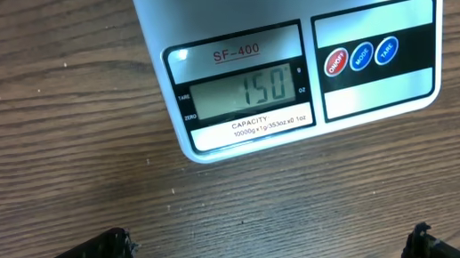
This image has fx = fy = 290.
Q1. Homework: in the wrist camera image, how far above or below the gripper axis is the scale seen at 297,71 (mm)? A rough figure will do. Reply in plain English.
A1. Offset is 39 mm up.

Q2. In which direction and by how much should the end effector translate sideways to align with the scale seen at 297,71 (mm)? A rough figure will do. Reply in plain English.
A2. About 14 mm right, I think.

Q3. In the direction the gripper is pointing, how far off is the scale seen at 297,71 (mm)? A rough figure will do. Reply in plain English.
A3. Approximately 81 mm.

